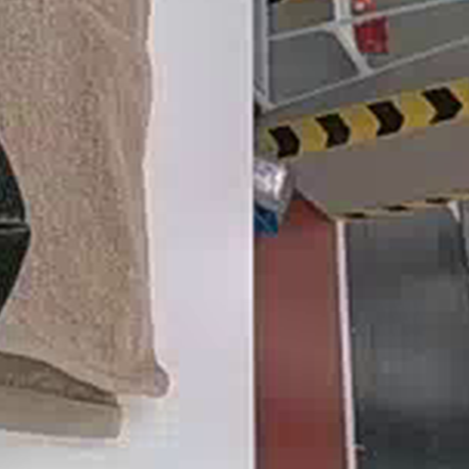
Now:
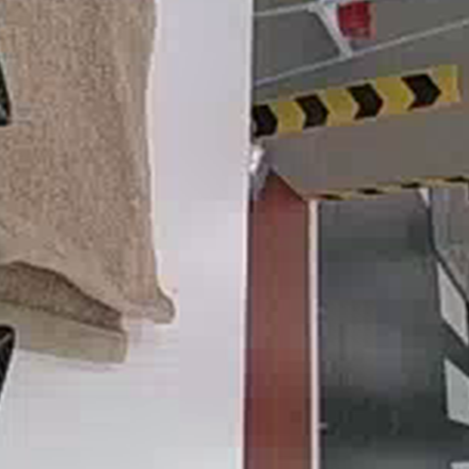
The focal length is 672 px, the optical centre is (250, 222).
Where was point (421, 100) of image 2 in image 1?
[442, 114]
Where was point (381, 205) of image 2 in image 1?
[408, 221]
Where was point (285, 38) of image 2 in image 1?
[304, 58]
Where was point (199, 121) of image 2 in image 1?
[198, 137]
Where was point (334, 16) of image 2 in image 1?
[351, 35]
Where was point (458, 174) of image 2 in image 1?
out of view
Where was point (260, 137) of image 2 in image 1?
[283, 158]
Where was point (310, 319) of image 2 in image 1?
[341, 339]
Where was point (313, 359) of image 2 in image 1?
[346, 380]
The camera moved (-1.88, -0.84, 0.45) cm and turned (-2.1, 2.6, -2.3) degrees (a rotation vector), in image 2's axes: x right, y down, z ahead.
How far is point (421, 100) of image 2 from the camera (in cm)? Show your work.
Match in image 1: (442, 114)
Lens distortion: small
Without the rotation = (442, 114) rotated by (2.1, -2.6, 2.3) degrees = (415, 97)
Disparity in x = 415 − 421 = -6 px, too small to triangulate
Depth ≈ 218.4 cm
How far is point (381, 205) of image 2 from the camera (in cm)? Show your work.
Match in image 1: (408, 221)
Lens distortion: small
Without the rotation = (408, 221) rotated by (2.1, -2.6, 2.3) degrees = (377, 202)
Disparity in x = 377 − 381 = -4 px, too small to triangulate
Depth ≈ 467.6 cm
